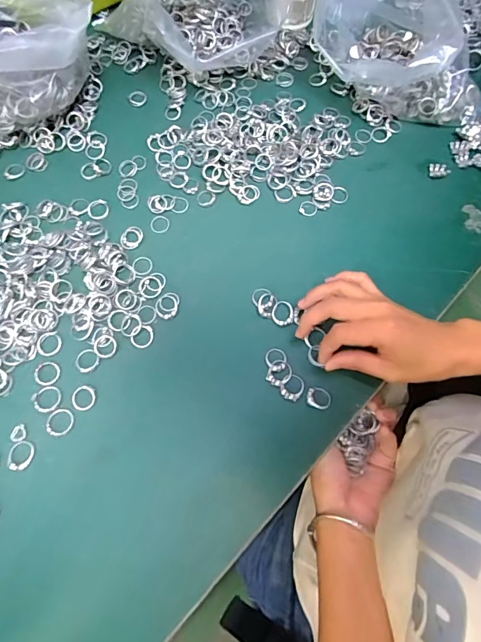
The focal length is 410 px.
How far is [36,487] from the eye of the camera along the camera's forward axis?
0.364 metres

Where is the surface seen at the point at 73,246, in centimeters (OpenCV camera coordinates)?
(-17.1, -7.9, 41.0)

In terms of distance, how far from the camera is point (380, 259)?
432 mm

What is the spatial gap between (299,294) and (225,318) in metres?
0.077

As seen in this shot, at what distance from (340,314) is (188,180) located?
22.7cm

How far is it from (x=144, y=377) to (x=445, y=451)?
24.5 centimetres

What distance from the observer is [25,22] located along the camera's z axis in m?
0.391

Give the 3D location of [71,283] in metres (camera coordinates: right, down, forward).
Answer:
(-0.168, -0.041, 0.403)

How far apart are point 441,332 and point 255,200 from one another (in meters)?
0.226

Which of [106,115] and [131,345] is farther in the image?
[106,115]

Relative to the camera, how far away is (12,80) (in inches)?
14.90

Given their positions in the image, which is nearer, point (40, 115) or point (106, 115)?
point (40, 115)

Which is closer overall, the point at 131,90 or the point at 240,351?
the point at 240,351

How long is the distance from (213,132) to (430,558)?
42.0 cm

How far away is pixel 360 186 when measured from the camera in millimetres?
450

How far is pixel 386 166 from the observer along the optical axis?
1.519ft

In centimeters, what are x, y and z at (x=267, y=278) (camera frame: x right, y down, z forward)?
(2.7, -4.6, 41.6)

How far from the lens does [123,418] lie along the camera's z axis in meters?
0.383

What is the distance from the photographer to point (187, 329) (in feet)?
1.319

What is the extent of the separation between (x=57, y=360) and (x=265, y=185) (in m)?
0.279

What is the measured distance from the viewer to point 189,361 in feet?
1.309
